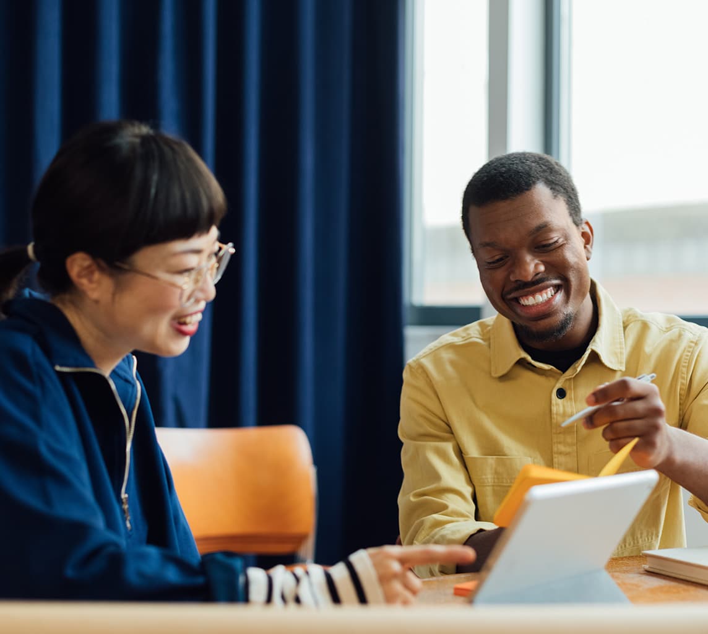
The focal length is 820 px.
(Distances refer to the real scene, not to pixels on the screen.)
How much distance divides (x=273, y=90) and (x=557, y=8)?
3.16 ft

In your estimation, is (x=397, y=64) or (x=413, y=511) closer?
(x=413, y=511)

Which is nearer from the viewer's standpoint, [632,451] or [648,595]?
[648,595]

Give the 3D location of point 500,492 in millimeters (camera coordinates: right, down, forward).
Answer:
(272, 325, 1515)

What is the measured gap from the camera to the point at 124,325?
1006 mm

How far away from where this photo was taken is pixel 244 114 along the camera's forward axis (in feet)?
7.98

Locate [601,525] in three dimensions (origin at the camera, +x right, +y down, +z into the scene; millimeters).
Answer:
(254, 214, 839)

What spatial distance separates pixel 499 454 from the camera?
1538 millimetres

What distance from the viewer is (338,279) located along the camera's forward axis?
2.68 metres

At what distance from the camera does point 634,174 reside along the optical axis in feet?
8.21

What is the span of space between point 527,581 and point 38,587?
1.53 ft

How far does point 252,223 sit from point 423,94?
3.03 ft

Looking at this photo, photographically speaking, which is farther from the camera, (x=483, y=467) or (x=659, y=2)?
(x=659, y=2)

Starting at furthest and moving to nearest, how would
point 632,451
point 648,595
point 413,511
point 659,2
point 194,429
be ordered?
point 659,2 > point 194,429 > point 413,511 > point 632,451 > point 648,595

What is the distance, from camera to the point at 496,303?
5.32 feet

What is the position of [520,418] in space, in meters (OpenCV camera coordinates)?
(0.32, 0.19, 1.56)

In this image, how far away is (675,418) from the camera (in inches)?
59.7

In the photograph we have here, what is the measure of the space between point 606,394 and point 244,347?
57.7 inches

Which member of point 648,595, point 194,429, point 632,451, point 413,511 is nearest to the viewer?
point 648,595

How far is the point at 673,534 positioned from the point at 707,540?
0.62 metres

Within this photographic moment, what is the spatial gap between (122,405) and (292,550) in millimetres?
980

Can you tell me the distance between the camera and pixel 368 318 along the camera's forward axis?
277 cm

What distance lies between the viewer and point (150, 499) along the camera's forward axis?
3.65 ft
